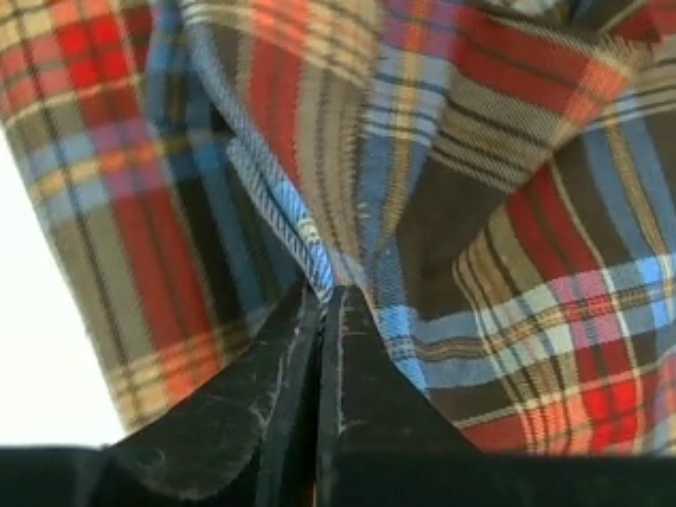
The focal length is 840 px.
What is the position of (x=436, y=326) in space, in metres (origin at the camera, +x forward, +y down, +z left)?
(0.221, 0.019, -0.026)

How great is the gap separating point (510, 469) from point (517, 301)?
7.84 inches

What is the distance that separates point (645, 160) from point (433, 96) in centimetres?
7.8

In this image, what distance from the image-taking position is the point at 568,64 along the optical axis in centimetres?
22.2

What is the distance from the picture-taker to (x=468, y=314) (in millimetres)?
225

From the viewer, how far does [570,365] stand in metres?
0.228

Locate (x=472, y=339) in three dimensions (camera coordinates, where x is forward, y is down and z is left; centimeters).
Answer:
(22.3, 2.3, -3.6)

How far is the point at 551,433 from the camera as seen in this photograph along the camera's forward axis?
8.86 inches

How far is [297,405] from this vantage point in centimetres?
9.2

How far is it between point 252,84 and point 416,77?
0.052 metres

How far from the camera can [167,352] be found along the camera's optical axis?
22.0 cm

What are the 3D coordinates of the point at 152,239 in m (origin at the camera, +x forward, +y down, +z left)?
(0.225, -0.004, 0.049)

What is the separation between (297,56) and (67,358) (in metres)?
0.114

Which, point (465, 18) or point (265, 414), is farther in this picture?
point (465, 18)

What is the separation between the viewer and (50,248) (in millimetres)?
224

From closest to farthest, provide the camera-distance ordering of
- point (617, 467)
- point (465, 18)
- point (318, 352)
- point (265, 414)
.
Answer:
point (617, 467) → point (265, 414) → point (318, 352) → point (465, 18)

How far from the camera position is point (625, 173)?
0.243 meters

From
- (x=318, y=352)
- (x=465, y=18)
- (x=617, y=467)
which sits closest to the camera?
(x=617, y=467)

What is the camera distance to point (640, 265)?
240 millimetres

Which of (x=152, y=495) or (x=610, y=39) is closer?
(x=152, y=495)

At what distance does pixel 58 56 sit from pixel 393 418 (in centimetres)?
17.9

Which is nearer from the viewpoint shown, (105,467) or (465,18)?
(105,467)

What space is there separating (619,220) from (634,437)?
61 millimetres
